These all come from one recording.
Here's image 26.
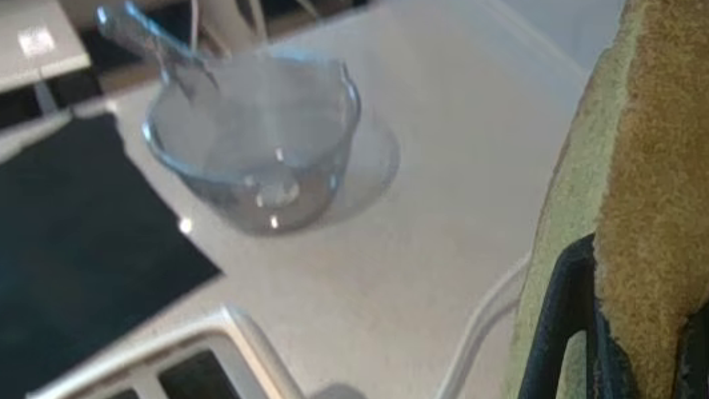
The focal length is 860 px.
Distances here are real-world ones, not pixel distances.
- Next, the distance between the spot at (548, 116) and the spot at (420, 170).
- Roughly 0.145 m
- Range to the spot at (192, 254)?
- Roughly 0.783 m
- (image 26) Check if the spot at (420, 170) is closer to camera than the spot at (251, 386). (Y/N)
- N
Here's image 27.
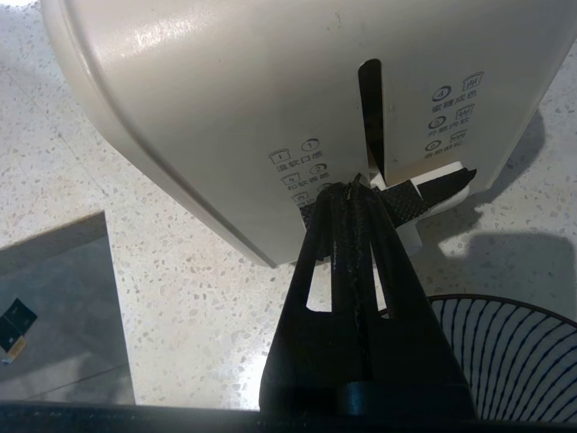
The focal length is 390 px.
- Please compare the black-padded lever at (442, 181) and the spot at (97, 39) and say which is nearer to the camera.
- The spot at (97, 39)
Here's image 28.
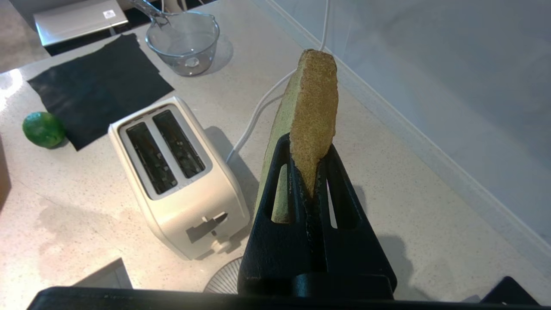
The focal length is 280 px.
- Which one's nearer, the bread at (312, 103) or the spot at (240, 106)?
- The bread at (312, 103)
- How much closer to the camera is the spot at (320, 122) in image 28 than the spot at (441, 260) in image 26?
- 0.626 m
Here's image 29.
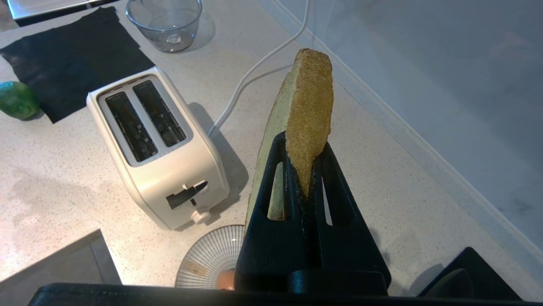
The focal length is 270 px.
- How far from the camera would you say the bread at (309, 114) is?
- Roughly 0.113 m
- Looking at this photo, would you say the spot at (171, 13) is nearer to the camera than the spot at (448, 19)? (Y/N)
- N
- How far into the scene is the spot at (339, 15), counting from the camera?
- Roughly 0.600 m
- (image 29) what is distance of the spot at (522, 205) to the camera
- Roughly 0.463 m
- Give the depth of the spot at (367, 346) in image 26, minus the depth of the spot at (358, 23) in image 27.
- 0.612 m
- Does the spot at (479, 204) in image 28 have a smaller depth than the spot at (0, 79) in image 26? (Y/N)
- Y
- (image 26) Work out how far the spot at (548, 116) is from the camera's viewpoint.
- Roughly 0.856 m
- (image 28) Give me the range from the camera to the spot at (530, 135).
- Roughly 0.407 m
